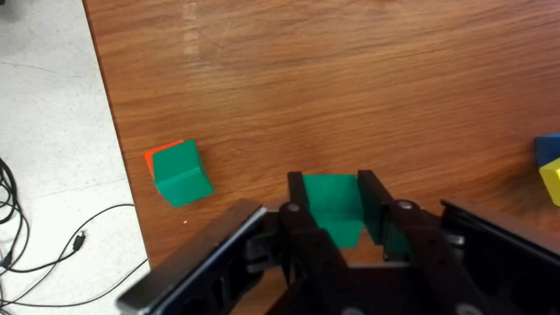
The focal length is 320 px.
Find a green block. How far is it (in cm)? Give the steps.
Pixel: (183, 185)
Opposite edges: (169, 148), (190, 201)
Size in the image = sqrt((190 - 169)^2 + (201 - 148)^2) = 57 px
Actual size: about 3.7 cm
Depth = focal length * actual size / size in the image = 320 * 3.7 / 57 = 20.8 cm
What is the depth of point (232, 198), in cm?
23.9
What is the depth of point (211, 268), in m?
0.094
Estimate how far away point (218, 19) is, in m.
0.230
